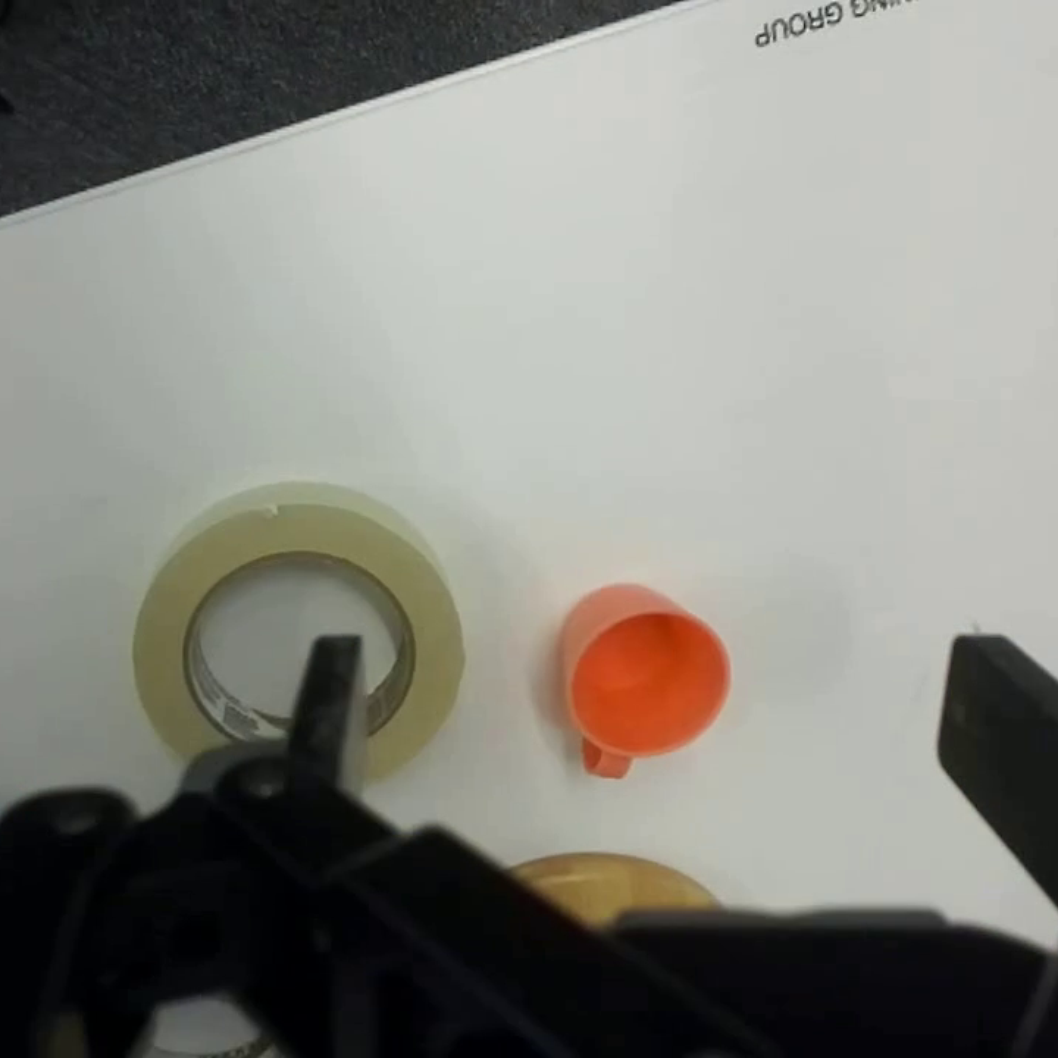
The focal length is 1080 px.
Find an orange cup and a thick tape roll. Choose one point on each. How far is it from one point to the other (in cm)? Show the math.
Orange cup: pixel (642, 656), depth ≈ 42.1 cm
Thick tape roll: pixel (296, 523), depth ≈ 36.6 cm
Offset in the image plane ≈ 13.8 cm
Depth offset = 42.1 - 36.6 = 5.5 cm
Straight-line distance = √(offset in the image plane² + depth offset²) = √(13.8² + 5.5²) = 14.9 cm
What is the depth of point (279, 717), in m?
0.417
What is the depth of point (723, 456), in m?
0.402
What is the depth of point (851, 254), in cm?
38.4
